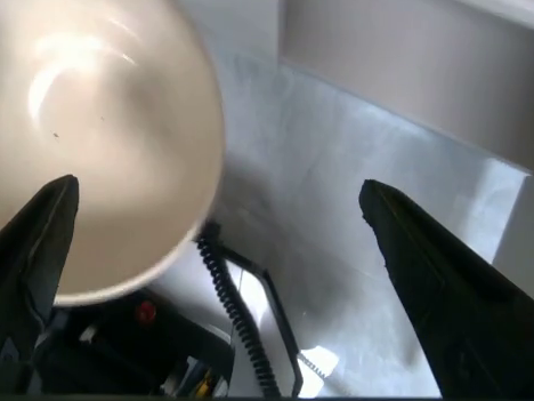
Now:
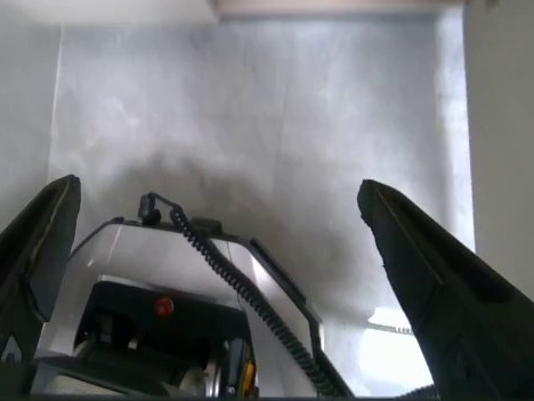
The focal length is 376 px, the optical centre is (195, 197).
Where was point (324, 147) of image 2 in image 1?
[328, 237]
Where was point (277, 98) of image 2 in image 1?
[301, 167]
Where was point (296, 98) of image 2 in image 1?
[320, 175]
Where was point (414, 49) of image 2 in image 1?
[457, 177]
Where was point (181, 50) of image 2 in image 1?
[219, 70]
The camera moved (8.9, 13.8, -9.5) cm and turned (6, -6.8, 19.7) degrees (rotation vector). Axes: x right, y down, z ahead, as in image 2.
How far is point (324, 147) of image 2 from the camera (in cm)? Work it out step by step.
Match in image 1: (328, 237)
Lens distortion: small
Corrected for the turn = (328, 237) rotated by (-6, 6.8, -19.7) degrees = (395, 221)
Disparity in y = 221 - 147 = 74 px
Pixels from centre = 221 - 197 = 24 px
Depth = (focal length × move down - pixels from centre × move ahead) / disparity = (376 × 13.8 - 24 × (-9.5)) / 74 = (5188.8 - (-228)) / 74 = 5416.8 / 74 = 73.2 cm
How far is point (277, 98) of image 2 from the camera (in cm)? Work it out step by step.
Match in image 1: (301, 167)
Lens distortion: small
Corrected for the turn = (301, 167) rotated by (-6, 6.8, -19.7) degrees = (339, 162)
Disparity in y = 162 - 98 = 64 px
Pixels from centre = 162 - 197 = -35 px
Depth = (focal length × move down - pixels from centre × move ahead) / disparity = (376 × 13.8 - (-35) × (-9.5)) / 64 = (5188.8 - 332.5) / 64 = 4856.3 / 64 = 75.9 cm
